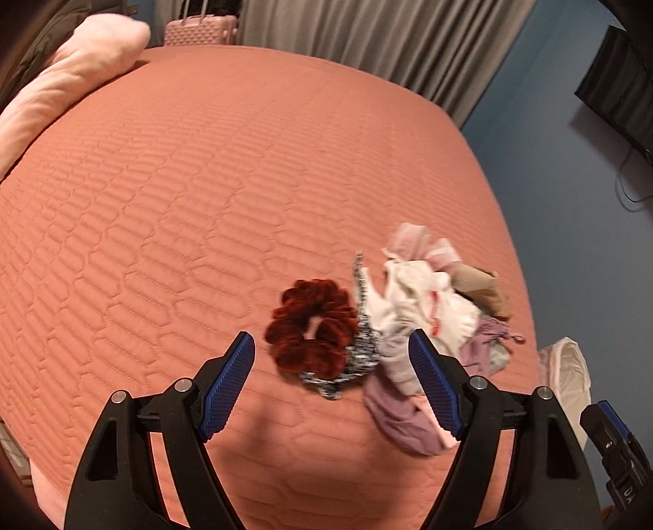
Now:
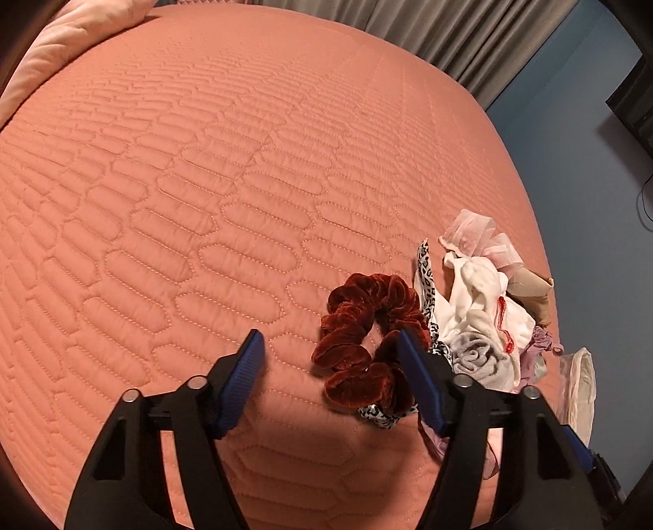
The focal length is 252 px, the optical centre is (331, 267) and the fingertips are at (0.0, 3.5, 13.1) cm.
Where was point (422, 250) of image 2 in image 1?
[356, 260]
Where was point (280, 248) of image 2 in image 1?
[248, 266]
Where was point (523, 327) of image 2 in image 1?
[467, 318]
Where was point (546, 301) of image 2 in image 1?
[494, 293]
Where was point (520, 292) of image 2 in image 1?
[466, 287]
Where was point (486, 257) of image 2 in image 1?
[425, 260]
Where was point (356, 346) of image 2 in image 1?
[292, 327]
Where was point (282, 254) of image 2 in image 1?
[249, 270]
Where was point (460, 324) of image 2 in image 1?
[396, 316]
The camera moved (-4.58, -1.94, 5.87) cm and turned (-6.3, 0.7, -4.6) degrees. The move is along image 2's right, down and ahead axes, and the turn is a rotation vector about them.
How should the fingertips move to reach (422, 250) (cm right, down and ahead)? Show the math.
Match in image 1: (356, 260)
Lens distortion: small
With the camera's turn undone = (356, 260) rotated by (6.3, -0.7, 4.6) degrees = (355, 234)
Disparity in x = 355 − 422 = -67 px
Pixels from centre = 355 − 331 = 24 px
Depth = (focal length × move right − pixels from centre × move ahead) / disparity = (252 × (-4.58) − 24 × 5.87) / (-67) = (-1154.16 − 140.88) / (-67) = -1295.04 / (-67) = 19.3 cm
Right of the camera ≈ 7.2 cm
Down from the camera ≈ -1.3 cm
Offset = (right, down, depth) − fingertips = (7.2, -1.3, 19.3) − (0.0, 3.5, 13.1) = (7.2, -4.8, 6.2) cm
Would closing now pinch that exact spot? no
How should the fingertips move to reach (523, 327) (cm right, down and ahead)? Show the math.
Match in image 1: (467, 318)
Lens distortion: too large to triangulate
Depth by eye ≈ 18.2 cm
Right of the camera ≈ 18.1 cm
Down from the camera ≈ 5.7 cm
Offset = (right, down, depth) − fingertips = (18.1, 5.7, 18.2) − (0.0, 3.5, 13.1) = (18.1, 2.2, 5.1) cm
Would closing now pinch that exact spot? no
